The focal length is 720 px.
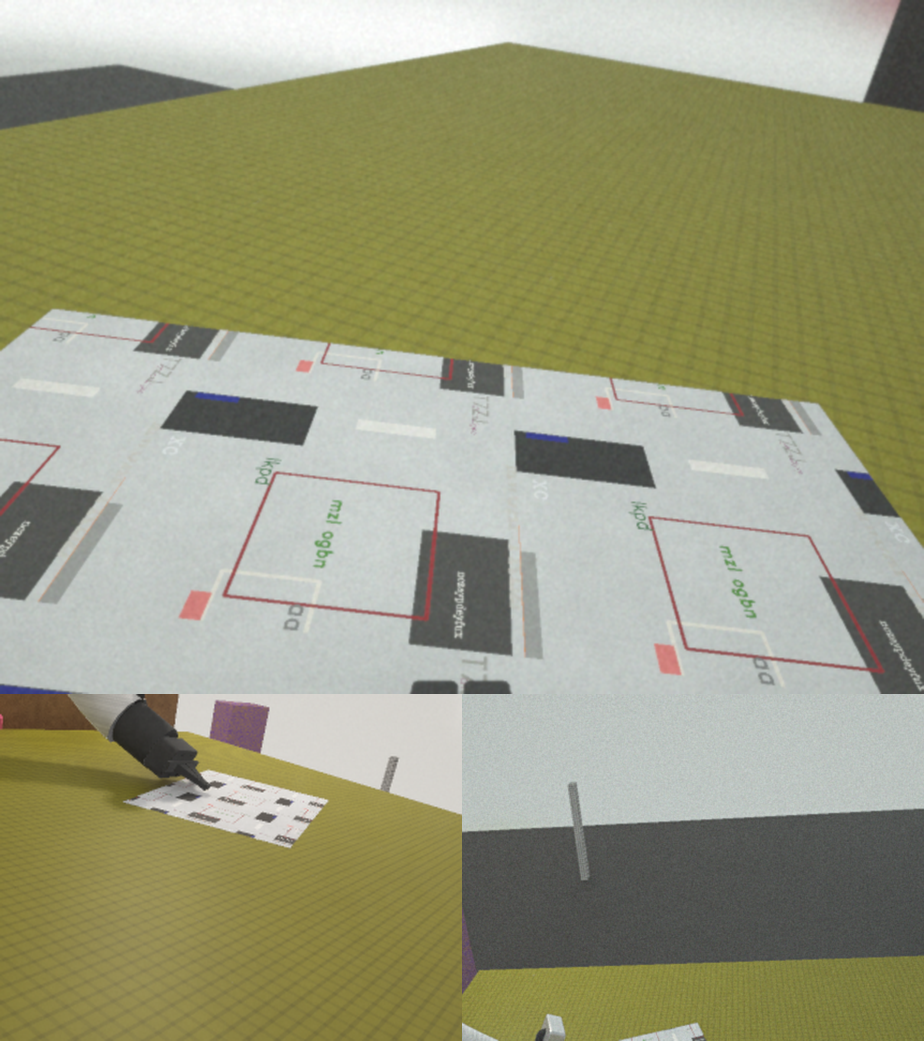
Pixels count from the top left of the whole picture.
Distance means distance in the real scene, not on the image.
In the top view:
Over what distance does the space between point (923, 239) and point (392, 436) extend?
18.05 inches

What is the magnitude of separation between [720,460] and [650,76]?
105.9 cm

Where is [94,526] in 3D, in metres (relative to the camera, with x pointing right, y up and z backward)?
(-0.093, -0.045, -0.183)

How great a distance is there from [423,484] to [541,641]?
0.196 ft

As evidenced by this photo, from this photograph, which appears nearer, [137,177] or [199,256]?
[199,256]

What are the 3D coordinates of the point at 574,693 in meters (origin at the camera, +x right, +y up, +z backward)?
(0.025, -0.075, -0.157)

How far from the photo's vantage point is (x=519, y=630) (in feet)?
0.558

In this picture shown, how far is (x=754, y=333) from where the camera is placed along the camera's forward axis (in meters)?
0.335

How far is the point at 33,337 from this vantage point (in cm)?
25.6

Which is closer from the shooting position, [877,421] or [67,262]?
[877,421]

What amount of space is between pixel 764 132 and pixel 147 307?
74.8 cm

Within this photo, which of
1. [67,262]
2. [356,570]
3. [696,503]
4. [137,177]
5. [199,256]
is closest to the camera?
[356,570]

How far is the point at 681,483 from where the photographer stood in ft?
0.747

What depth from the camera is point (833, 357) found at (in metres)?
0.322

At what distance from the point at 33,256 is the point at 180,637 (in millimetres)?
224

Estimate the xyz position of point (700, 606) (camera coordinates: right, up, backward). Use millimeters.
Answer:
(61, -66, -184)

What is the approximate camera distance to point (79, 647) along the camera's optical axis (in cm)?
15.3

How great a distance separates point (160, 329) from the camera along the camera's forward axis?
0.894 ft

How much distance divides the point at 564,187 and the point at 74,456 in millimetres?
390

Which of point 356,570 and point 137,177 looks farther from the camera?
point 137,177

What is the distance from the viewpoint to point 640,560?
0.642 ft

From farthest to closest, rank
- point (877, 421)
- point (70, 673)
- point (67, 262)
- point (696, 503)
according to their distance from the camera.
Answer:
point (67, 262) > point (877, 421) > point (696, 503) > point (70, 673)

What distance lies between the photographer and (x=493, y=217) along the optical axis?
0.437m
